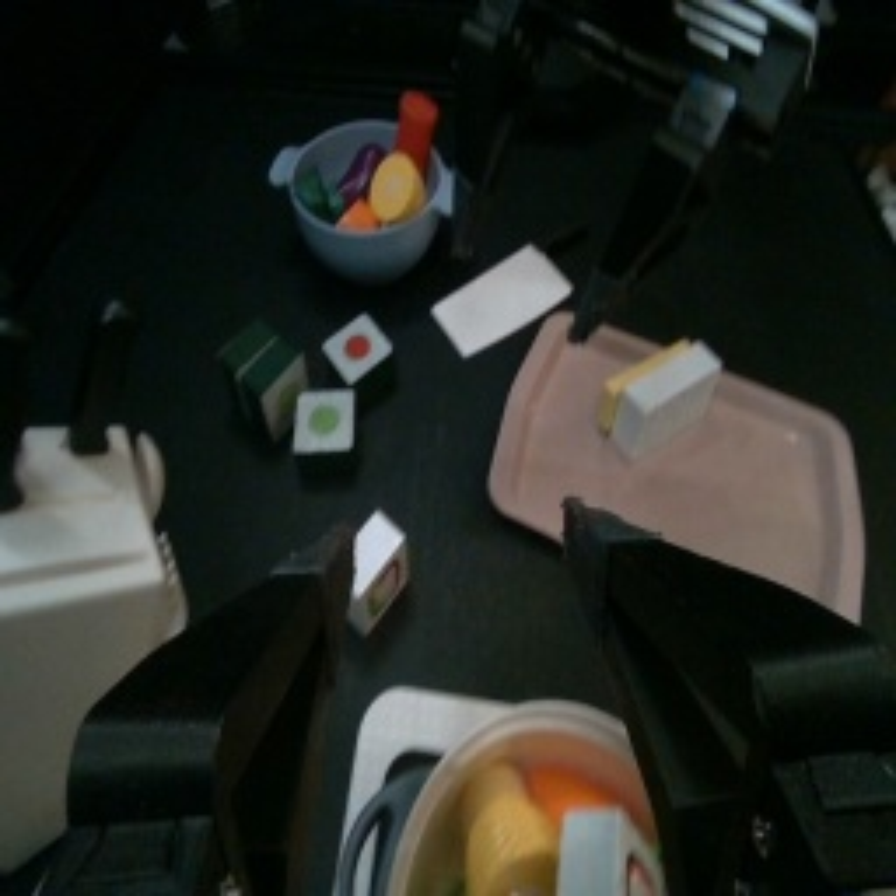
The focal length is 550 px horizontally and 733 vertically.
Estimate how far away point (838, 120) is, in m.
0.543
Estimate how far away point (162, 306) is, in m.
0.415
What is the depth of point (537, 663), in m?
0.292
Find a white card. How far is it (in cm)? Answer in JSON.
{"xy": [502, 302], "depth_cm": 42.0}
